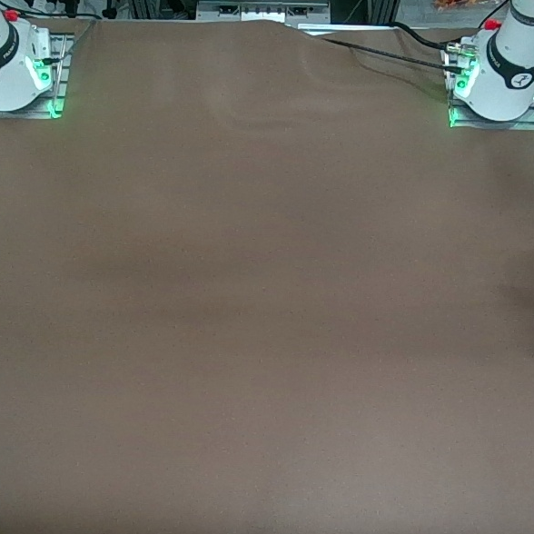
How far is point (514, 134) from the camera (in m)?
1.23
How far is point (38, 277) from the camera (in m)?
1.14
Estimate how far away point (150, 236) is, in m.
1.16
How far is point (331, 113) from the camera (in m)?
1.24
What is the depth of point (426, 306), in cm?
110.9
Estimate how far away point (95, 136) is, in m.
1.23
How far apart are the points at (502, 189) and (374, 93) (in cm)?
33.1
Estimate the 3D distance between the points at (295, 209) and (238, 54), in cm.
39.3
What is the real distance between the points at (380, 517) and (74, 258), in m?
0.73
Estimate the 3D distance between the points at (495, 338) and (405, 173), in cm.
37.4
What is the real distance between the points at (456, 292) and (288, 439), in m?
0.43
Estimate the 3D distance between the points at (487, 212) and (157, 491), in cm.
82.2
